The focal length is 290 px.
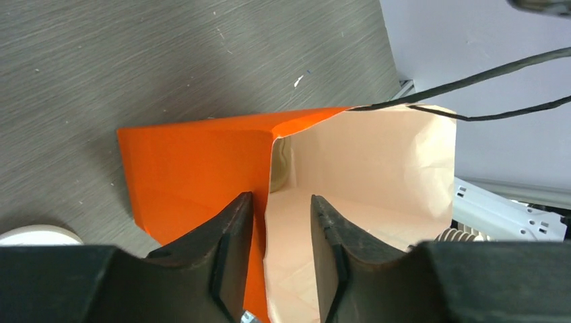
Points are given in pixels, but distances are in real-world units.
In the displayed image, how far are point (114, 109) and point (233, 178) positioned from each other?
0.807ft

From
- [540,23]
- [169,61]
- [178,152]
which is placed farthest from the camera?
[540,23]

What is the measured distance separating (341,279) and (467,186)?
430mm

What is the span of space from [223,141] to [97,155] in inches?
9.40

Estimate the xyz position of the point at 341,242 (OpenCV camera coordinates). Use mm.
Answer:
(16, 23, 83)

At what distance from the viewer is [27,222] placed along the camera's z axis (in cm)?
28.5

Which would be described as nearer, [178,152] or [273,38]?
[178,152]

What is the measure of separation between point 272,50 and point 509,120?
0.52 meters

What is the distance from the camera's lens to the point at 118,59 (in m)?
0.32

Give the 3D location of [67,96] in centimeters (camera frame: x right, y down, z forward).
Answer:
(-22.2, -6.8, 29.4)

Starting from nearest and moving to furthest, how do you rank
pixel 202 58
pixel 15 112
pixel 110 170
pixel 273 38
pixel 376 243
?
pixel 376 243
pixel 15 112
pixel 110 170
pixel 202 58
pixel 273 38

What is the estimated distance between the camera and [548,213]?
389mm

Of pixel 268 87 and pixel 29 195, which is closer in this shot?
pixel 29 195

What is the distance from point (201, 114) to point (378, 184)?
0.24 meters

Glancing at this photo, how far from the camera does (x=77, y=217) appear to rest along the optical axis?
310 millimetres

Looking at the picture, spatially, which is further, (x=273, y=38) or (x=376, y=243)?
(x=273, y=38)

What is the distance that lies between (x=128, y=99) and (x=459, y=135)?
70.3 cm

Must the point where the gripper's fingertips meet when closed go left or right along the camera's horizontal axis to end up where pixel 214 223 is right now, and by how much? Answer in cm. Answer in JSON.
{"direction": "left", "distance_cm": 2.2}

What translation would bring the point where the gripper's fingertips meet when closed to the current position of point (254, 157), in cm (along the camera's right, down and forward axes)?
(-1.2, -2.0, -1.4)

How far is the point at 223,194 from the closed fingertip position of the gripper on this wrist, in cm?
3.4

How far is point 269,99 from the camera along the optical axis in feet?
1.48

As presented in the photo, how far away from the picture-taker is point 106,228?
0.33 m

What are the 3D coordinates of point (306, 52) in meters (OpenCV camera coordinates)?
(0.035, -0.187, 0.488)

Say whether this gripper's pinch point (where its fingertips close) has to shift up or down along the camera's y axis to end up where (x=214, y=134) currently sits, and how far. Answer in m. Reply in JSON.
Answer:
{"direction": "up", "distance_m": 0.033}

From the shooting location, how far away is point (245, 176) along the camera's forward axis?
0.470ft

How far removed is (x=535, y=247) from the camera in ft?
0.11

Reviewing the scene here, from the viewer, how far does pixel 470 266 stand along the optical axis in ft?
0.11
